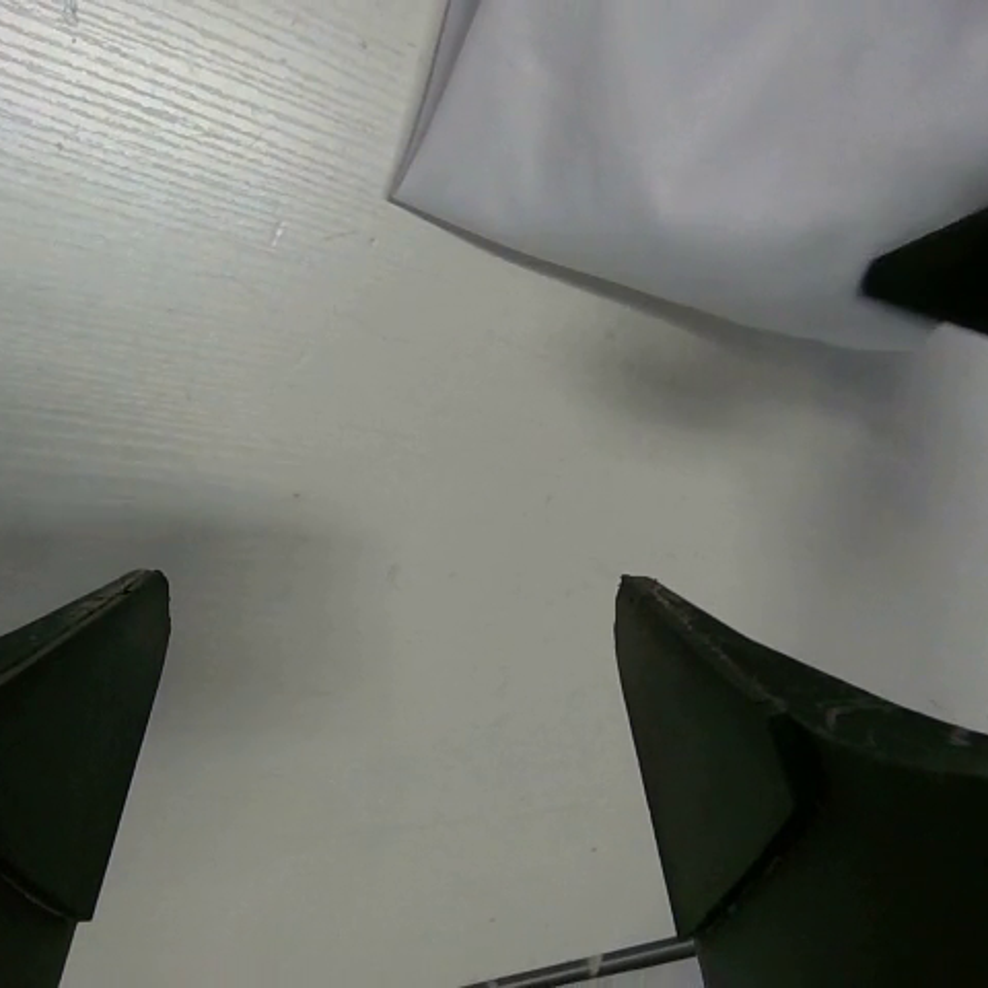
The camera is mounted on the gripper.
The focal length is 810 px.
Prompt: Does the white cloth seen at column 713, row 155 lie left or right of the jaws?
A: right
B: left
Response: A

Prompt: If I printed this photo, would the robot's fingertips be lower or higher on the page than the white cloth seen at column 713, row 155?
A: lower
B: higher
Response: A

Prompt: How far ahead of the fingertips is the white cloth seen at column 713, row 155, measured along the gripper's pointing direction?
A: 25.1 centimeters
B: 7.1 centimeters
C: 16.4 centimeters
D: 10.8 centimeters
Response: C

